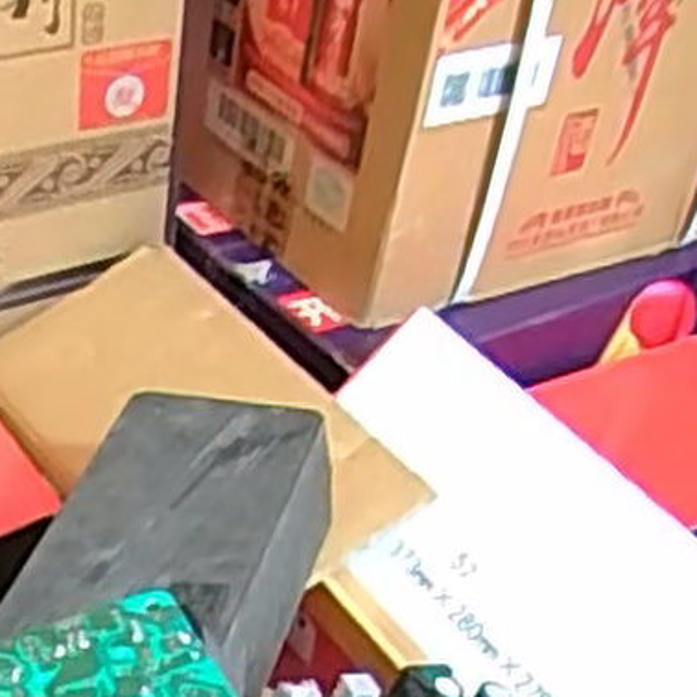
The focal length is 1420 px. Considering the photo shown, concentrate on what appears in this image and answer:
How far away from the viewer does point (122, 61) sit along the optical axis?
828mm

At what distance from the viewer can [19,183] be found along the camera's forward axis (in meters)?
0.828

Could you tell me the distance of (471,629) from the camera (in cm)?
70.6

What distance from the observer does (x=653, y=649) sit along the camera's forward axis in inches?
25.69

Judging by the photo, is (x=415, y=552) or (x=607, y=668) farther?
(x=415, y=552)

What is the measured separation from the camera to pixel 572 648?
2.212ft

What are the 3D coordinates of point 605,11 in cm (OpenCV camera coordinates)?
(14.1, -18.5, 82.6)

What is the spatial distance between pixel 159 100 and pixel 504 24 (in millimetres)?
208

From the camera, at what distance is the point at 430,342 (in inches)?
30.81

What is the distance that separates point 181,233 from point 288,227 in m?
0.078

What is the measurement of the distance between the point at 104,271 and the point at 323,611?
0.910 feet

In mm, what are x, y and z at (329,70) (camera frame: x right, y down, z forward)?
(-12, -156, 826)

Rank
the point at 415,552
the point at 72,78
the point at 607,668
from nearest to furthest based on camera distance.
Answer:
1. the point at 607,668
2. the point at 415,552
3. the point at 72,78

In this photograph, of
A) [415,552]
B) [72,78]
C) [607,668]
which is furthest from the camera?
[72,78]

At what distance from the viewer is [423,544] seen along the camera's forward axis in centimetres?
72.8

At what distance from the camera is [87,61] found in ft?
2.671

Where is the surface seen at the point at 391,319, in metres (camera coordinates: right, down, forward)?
(0.025, -0.016, 0.860)

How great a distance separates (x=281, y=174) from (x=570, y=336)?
0.696 ft

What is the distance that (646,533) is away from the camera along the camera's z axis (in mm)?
679

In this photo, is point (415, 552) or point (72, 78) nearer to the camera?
point (415, 552)

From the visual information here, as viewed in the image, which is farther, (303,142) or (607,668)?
(303,142)

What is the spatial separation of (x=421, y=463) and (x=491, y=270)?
19.2 cm

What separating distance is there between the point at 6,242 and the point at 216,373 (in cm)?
15.1
